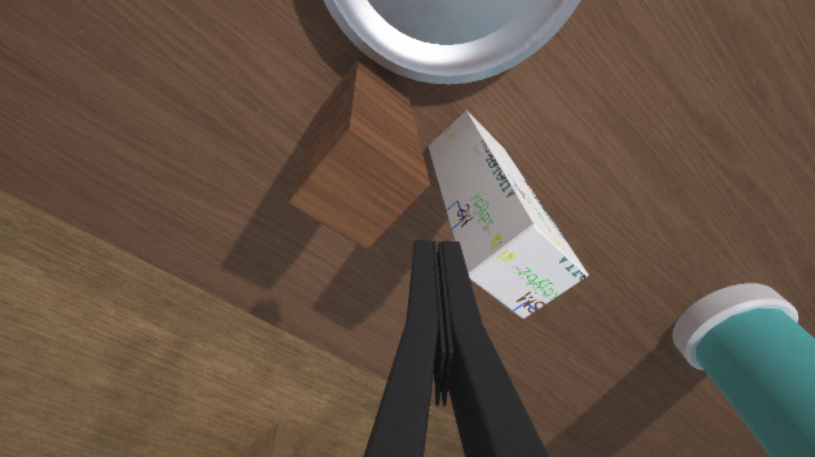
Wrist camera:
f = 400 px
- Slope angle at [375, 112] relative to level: 90°
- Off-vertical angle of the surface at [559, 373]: 90°
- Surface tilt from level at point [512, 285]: 0°
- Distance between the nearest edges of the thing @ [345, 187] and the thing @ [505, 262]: 29 millimetres
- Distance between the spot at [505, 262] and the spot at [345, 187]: 63 millimetres
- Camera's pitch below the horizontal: 54°
